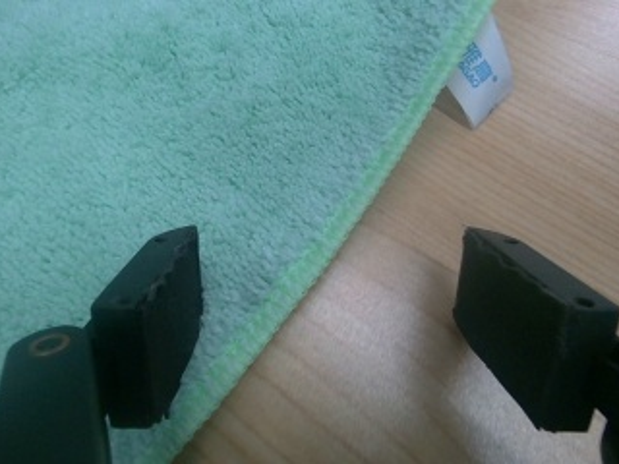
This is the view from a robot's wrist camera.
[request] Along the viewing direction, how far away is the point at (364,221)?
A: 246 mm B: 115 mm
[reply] B: 115 mm
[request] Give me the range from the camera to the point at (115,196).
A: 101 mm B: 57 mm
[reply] A: 101 mm
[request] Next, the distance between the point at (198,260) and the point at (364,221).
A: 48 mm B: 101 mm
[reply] A: 48 mm
